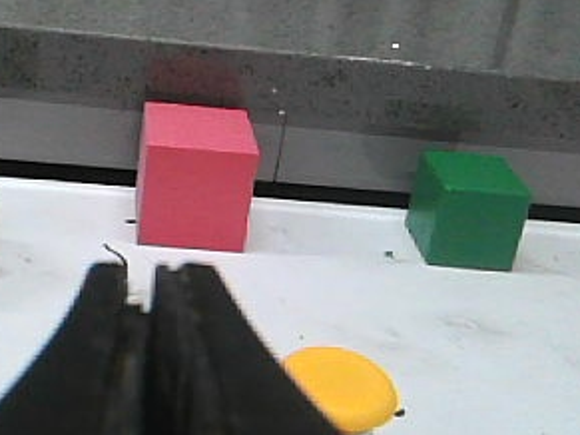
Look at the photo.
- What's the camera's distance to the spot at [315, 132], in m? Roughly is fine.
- Maybe 0.59 meters.
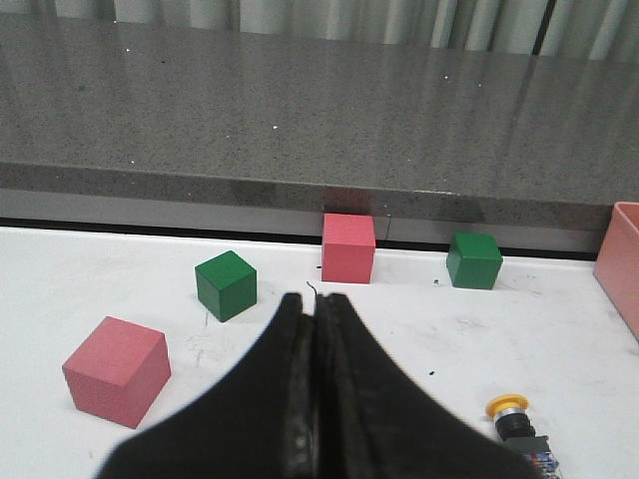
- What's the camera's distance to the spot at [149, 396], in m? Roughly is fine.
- Maybe 0.44 meters.
